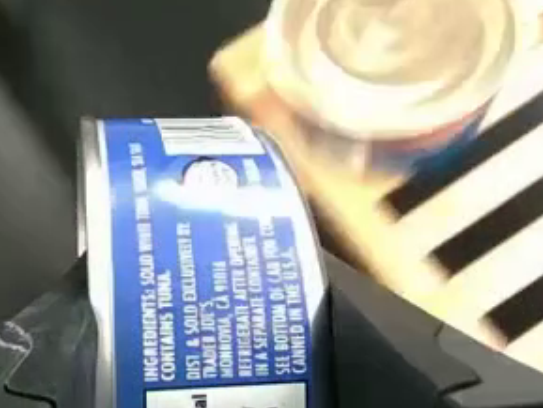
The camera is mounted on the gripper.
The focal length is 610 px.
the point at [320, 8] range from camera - 22.9 centimeters
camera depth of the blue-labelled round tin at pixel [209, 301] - 8.3 centimeters
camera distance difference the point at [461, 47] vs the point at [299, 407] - 13.3 centimeters
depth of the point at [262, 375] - 8.4 centimeters
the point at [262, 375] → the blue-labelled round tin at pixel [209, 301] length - 1.2 centimeters
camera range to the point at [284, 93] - 22.0 centimeters
